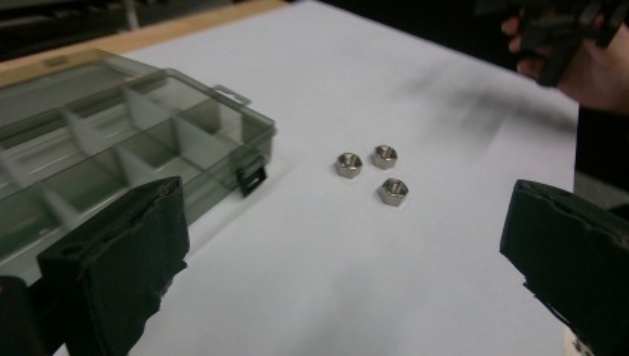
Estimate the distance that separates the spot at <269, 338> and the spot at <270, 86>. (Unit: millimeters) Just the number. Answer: 277
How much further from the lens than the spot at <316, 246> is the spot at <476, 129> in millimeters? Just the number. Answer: 148
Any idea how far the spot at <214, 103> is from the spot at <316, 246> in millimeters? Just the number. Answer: 153
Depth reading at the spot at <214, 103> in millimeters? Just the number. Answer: 279
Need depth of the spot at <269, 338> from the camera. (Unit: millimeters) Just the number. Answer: 182
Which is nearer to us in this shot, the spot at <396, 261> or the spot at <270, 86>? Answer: spot at <396, 261>
